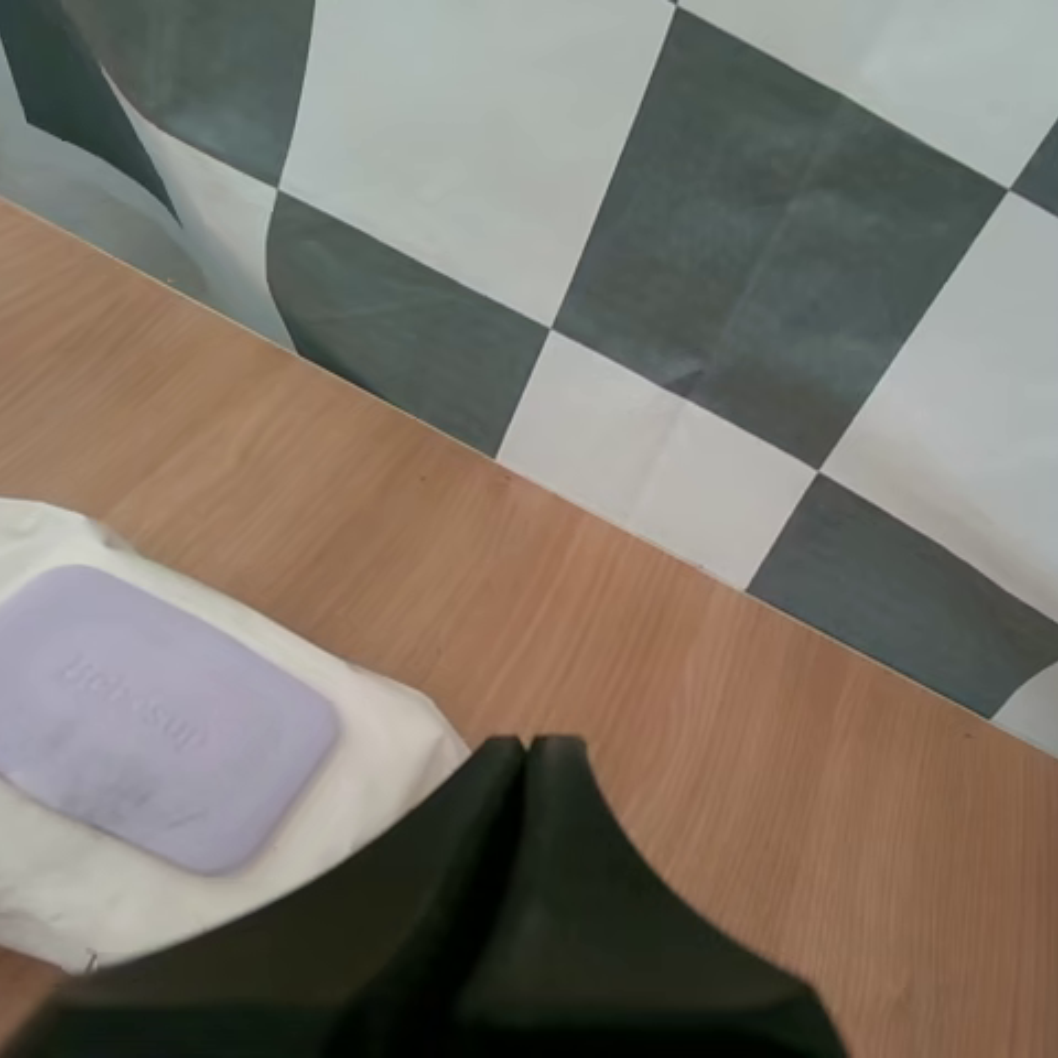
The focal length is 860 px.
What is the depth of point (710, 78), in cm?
35.3
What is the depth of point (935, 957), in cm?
37.3
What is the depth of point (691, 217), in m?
0.388
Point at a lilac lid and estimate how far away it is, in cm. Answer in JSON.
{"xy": [137, 721], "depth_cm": 25.5}
